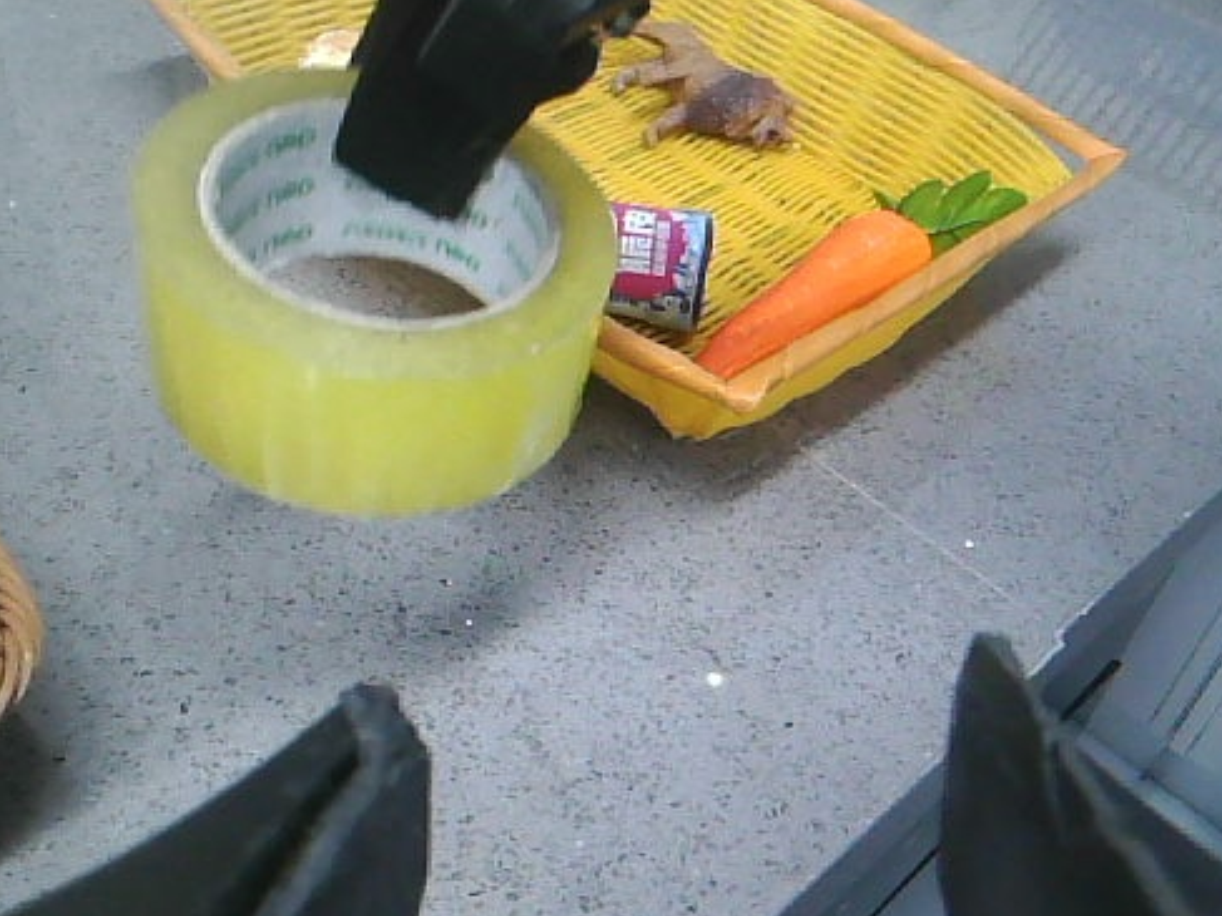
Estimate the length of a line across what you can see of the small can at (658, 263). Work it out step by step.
True span ≈ 4.3 cm
Edge pixels: (653, 322), (664, 209)
Span in the image = √((664 - 653)² + (322 - 209)²) = 114 px
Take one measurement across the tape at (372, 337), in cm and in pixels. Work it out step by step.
True span ≈ 10.3 cm
Edge pixels: (137, 241), (591, 357)
Span in the image = √((591 - 137)² + (357 - 241)²) = 469 px
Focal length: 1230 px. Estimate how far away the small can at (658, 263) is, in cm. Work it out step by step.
Depth = focal length · true span / span in the image = 1230 · 4.3 / 114 = 46.4 cm
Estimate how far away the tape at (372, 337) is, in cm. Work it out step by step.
Depth = focal length · true span / span in the image = 1230 · 10.3 / 469 = 27.0 cm
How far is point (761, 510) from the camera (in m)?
0.448
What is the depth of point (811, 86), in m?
0.633
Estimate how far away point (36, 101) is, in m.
0.581
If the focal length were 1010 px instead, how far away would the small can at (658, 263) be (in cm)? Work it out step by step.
Depth = focal length · true span / span in the image = 1010 · 4.3 / 114 = 38.1 cm
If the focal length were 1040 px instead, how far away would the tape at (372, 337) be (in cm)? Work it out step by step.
Depth = focal length · true span / span in the image = 1040 · 10.3 / 469 = 22.8 cm
